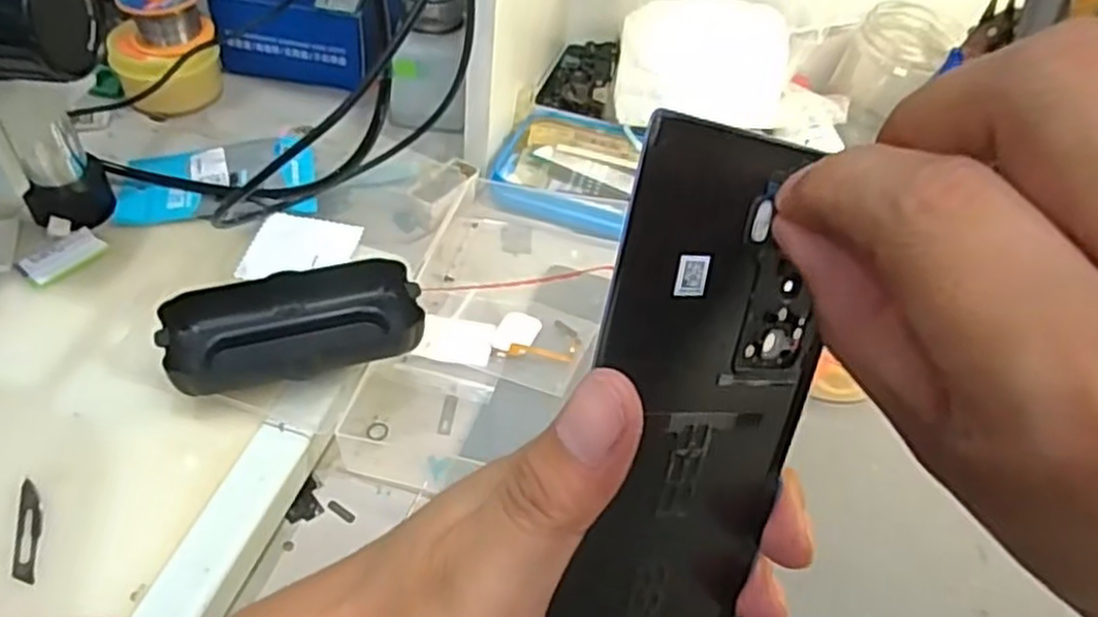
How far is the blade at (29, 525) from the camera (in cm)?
29.5
